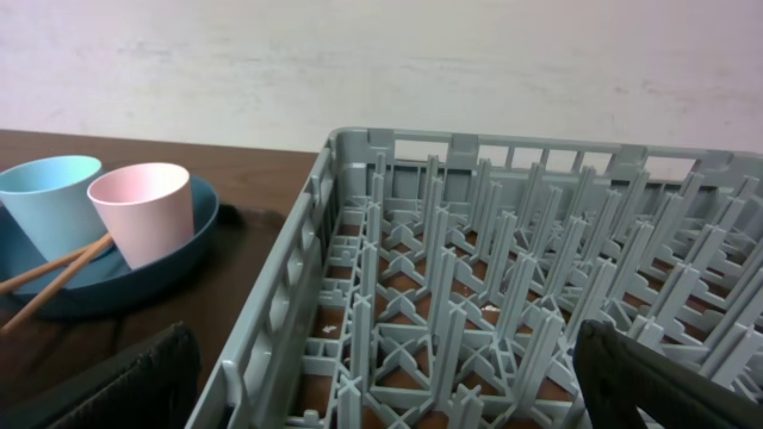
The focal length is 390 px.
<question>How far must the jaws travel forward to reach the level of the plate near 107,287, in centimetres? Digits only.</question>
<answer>16.2</answer>
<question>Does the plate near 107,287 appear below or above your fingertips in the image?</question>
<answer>above</answer>
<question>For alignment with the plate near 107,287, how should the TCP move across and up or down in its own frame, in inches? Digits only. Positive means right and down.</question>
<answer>-7.9, 3.8</answer>
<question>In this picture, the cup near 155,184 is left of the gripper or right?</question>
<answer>left</answer>
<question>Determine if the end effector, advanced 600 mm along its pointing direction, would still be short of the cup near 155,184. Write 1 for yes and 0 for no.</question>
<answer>0</answer>
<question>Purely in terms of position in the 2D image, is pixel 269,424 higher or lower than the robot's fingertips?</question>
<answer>lower</answer>
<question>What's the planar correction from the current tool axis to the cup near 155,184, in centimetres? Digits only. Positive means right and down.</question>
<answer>-20.5, 5.1</answer>
